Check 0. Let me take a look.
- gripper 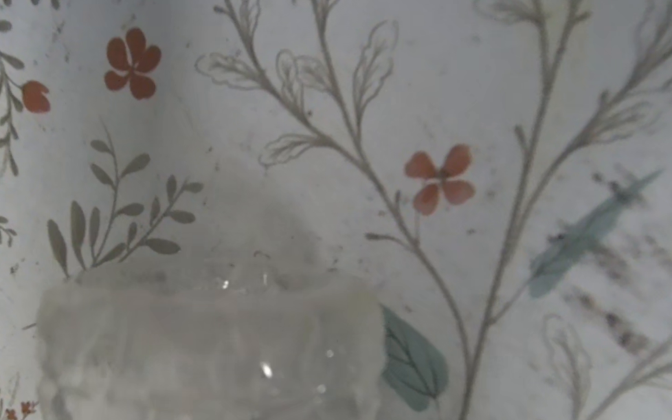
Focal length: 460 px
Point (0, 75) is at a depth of 4.7 inches.
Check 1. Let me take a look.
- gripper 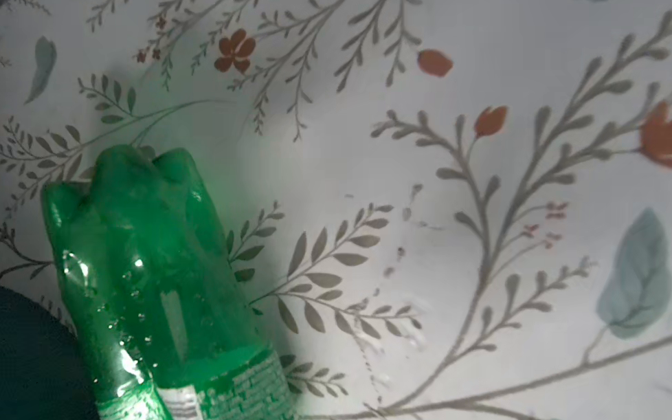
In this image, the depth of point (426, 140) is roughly 6.2 inches.
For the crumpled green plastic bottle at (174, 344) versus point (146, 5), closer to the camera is the crumpled green plastic bottle at (174, 344).
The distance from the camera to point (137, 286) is 4.8 inches.
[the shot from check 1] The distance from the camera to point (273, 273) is 6.4 inches.
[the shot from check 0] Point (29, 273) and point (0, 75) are 2.1 inches apart.
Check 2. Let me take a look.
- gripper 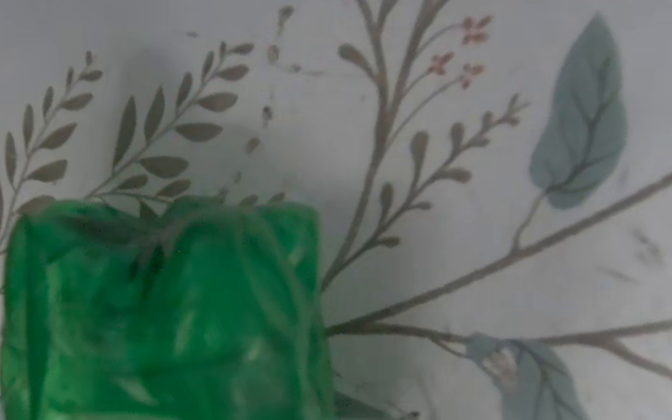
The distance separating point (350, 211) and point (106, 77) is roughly 2.4 inches.
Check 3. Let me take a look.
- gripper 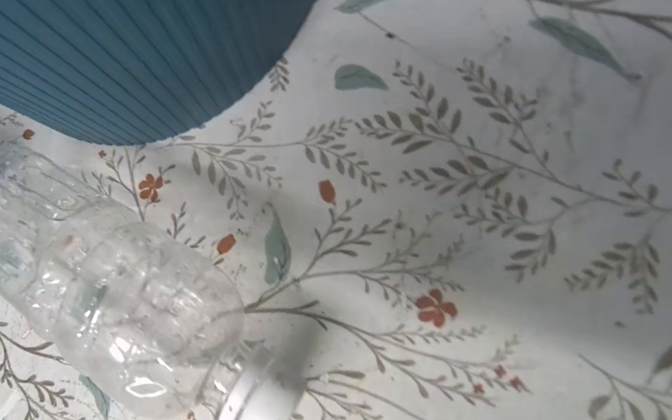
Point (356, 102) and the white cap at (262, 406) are 5.1 inches apart.
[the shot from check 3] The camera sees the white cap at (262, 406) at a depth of 6.0 inches.
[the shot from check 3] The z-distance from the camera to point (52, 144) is 8.8 inches.
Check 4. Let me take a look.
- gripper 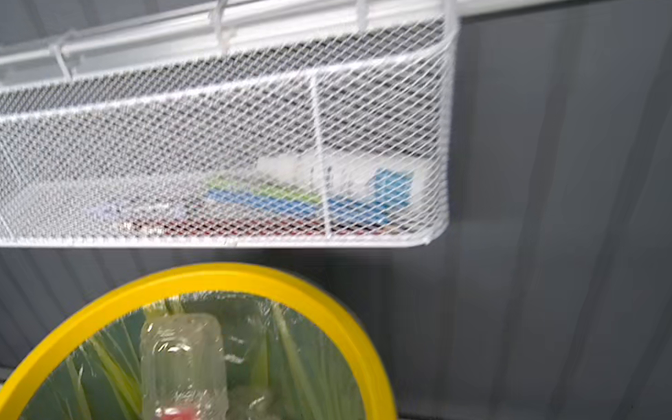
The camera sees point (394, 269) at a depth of 18.9 inches.
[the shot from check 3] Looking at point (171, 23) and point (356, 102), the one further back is point (356, 102).
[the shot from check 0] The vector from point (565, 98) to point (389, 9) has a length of 1.5 inches.
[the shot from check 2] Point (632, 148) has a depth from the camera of 4.1 inches.
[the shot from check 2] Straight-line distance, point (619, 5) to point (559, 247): 1.6 inches.
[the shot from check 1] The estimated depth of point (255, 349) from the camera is 5.2 inches.
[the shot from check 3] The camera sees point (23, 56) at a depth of 4.9 inches.
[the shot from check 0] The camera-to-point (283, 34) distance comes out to 4.5 inches.
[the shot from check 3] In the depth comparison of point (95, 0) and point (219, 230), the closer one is point (95, 0).
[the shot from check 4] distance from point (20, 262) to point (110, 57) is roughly 14.0 inches
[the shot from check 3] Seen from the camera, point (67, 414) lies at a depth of 7.7 inches.
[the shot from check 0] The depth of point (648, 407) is 4.2 inches.
